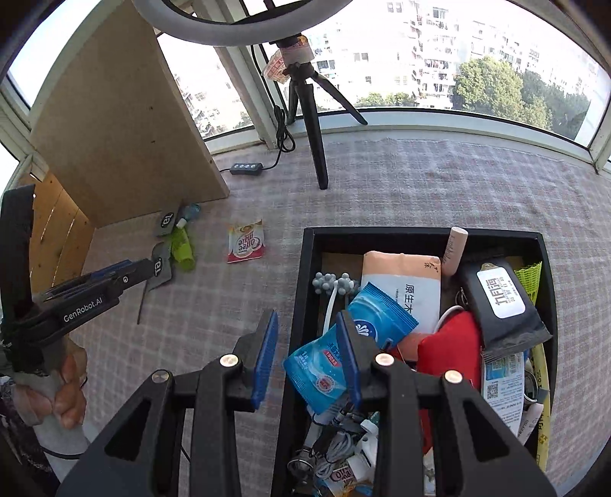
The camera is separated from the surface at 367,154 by 34.9 centimetres.
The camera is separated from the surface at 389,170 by 32.6 centimetres.
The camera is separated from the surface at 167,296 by 33.3 centimetres.
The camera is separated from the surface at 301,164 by 37.3 centimetres.
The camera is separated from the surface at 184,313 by 31.3 centimetres.
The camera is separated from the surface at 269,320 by 10.2 centimetres.
